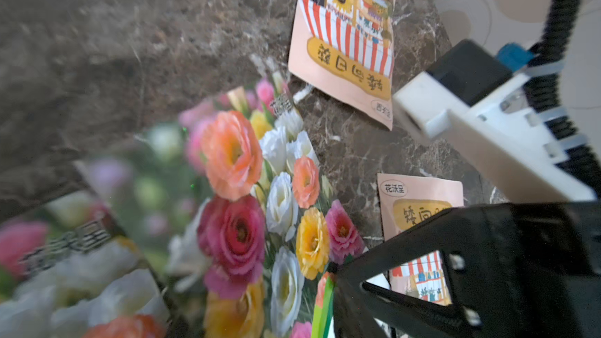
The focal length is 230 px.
Sideways bump of the flower packet seen at (342, 40) with the gripper: trailing edge is right or left, camera view?
a: left b: right
Answer: a
Going to the flower-print seed packet seen at (52, 291) after the flower packet seen at (342, 40), would the gripper head left or right?
a: right b: left
Answer: b
Suppose a laser rangefinder on the camera measures both. Which reflection returns later, the flower packet seen at (342, 40) or the flower-print seed packet seen at (52, 291)?
a: the flower packet b: the flower-print seed packet
Answer: a
If the photo were rotated a quarter turn clockwise, would the flower-print seed packet seen at (52, 291) end up nearer the top or bottom?
a: top b: bottom
Answer: a
